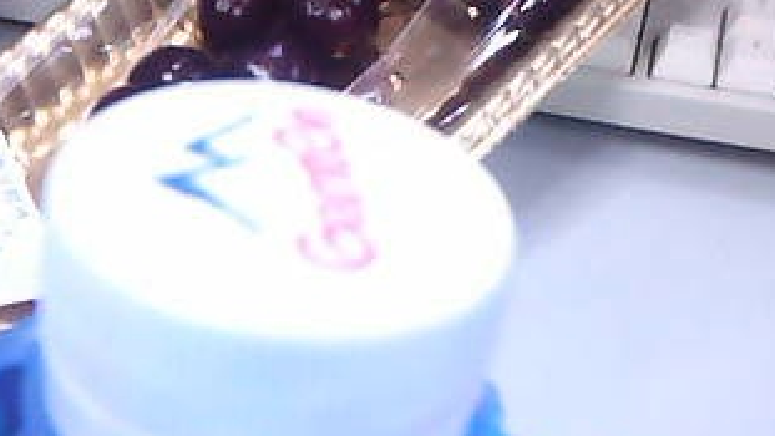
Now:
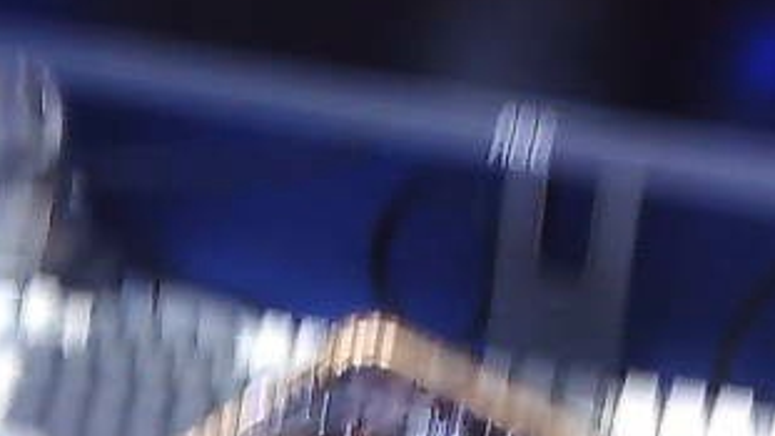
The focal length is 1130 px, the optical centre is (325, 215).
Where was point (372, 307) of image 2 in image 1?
out of view
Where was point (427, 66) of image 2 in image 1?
out of view
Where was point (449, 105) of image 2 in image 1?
out of view
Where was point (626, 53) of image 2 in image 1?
out of view
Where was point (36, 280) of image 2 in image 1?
out of view
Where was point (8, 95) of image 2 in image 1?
out of view
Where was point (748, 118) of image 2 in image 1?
out of view
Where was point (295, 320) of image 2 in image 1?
out of view
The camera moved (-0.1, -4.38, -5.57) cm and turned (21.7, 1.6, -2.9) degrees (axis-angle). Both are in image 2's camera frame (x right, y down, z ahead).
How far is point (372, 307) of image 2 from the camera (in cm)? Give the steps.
In image 1: out of view, so can't triangulate
Estimated depth ≈ 63.7 cm
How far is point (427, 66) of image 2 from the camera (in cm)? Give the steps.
In image 1: out of view, so can't triangulate
Estimated depth ≈ 44.0 cm
